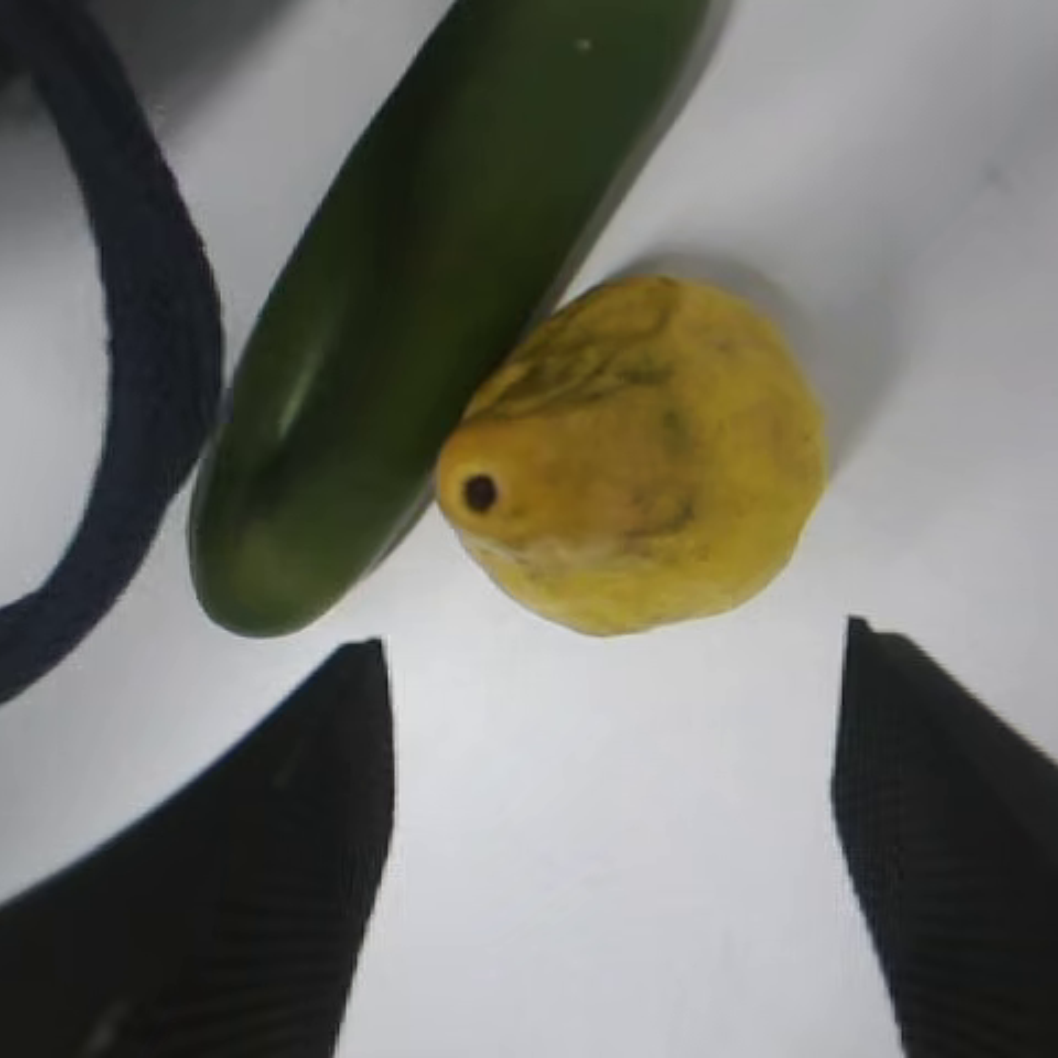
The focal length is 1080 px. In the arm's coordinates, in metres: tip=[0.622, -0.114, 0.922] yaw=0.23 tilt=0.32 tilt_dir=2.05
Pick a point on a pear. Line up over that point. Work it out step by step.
Pear: pixel (646, 450)
Spot straight below the gripper: (638, 593)
Error right in the picture ≈ 0.002 m
Error up in the picture ≈ 0.025 m
Picture right, in the arm's axes = (cos(yaw), sin(yaw)) = (cos(0.23), sin(0.23)) = (0.974, 0.228)
Picture up, in the arm's axes = (-sin(yaw), cos(yaw)) = (-0.228, 0.974)
Move = error right · picture right + error up · picture up = 0.002 · (0.974, 0.228) + 0.025 · (-0.228, 0.974) = (-0.004, 0.025) m
Goal = tip + move = (0.622, -0.114) + (-0.004, 0.025) = (0.618, -0.089) m
Distance to move = √((-0.004)² + 0.025²) = 0.025 m
Lined up before the move (within 0.02 m)? 0.025 ≥ 0.02, so no
